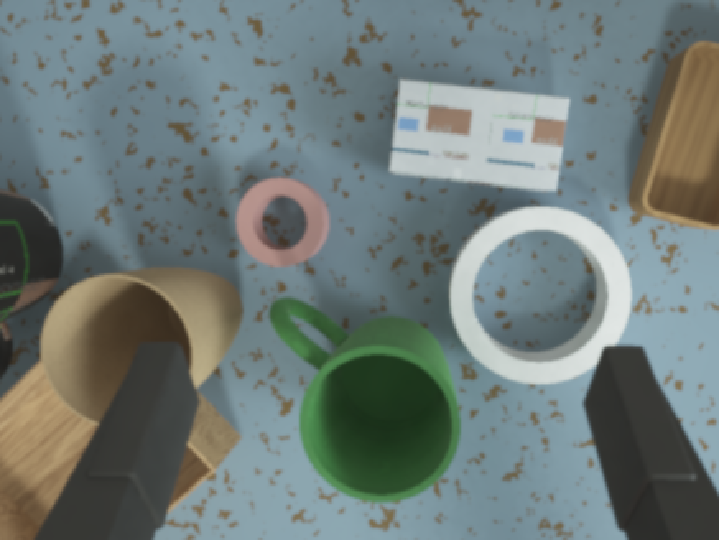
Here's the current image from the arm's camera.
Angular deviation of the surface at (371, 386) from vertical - 90°
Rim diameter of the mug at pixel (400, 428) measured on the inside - 6.8 cm
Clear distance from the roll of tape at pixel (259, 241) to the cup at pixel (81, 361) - 2.2 cm
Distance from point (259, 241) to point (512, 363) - 16.2 cm
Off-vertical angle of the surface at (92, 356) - 3°
